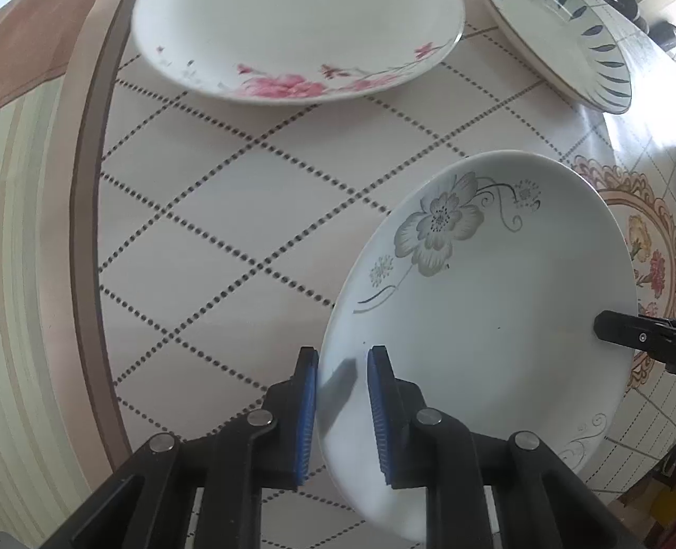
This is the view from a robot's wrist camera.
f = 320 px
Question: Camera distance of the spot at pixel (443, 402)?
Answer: Depth: 6.2 inches.

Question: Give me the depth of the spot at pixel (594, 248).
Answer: Looks like 5.9 inches.

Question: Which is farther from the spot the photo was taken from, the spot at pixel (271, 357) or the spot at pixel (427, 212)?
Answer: The spot at pixel (271, 357) is the more distant one.

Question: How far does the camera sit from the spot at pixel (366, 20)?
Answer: Around 6.5 inches.

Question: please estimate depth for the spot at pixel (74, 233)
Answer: Maybe 5.8 inches.

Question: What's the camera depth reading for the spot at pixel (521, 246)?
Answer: Somewhere near 6.0 inches.

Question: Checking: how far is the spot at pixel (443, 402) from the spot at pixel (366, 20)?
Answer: The distance is about 9.5 inches.

